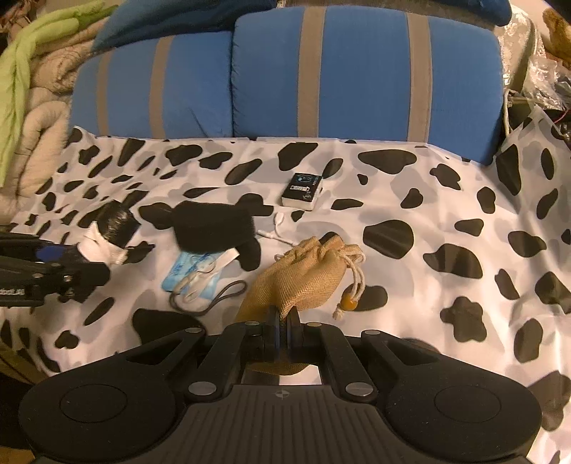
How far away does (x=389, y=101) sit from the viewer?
0.417m

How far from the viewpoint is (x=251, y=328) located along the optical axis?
0.099 meters

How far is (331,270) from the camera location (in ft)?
0.501

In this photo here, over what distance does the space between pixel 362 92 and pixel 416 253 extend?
321 mm

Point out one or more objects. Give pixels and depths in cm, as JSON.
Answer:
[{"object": "cow-print sheet", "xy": [410, 200], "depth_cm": 36.8}, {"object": "small dark box", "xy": [302, 190], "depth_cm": 41.3}, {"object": "blue packet", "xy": [186, 273], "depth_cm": 32.1}]

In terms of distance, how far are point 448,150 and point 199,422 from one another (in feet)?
1.829

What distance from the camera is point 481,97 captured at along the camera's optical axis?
1.114 ft

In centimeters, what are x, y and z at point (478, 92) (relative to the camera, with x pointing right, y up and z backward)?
(37.4, 29.6, -33.7)

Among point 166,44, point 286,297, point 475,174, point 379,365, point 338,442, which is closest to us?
point 338,442

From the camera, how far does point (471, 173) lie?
0.401 m

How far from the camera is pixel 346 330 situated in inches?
9.94

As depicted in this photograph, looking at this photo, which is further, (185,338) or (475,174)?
(475,174)

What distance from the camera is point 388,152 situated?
449 mm

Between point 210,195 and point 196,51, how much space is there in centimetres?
38.6

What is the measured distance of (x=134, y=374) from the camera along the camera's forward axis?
5.7 centimetres

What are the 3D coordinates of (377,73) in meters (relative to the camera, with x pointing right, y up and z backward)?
(0.177, 0.325, -0.397)

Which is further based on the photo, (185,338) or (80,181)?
(80,181)

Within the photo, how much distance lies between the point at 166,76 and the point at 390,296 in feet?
2.182
